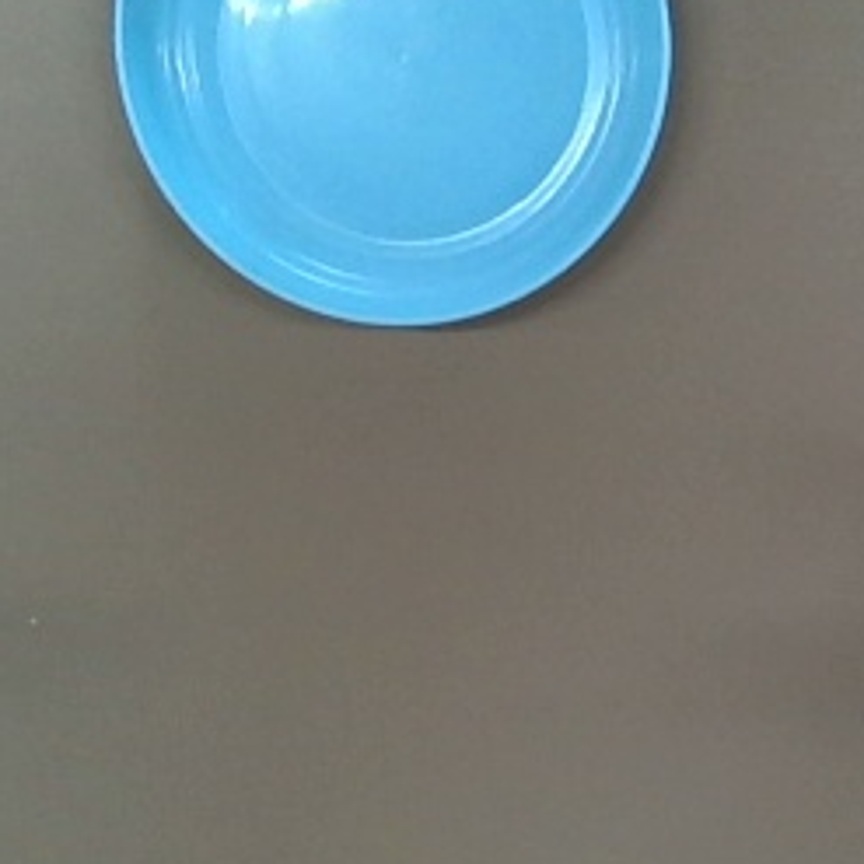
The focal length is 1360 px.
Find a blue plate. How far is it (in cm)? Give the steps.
Location: (393, 19)
Endpoints: (117, 38), (669, 38)
Span in the image = 669 − 117 = 552 px
Physical span ≈ 19.9 cm
Distance from the camera = focal length × physical span ÷ span in the image = 1360 × 19.9 ÷ 552 = 49.0 cm
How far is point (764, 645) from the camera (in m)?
0.563
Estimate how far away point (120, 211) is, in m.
0.519
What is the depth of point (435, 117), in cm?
50.8
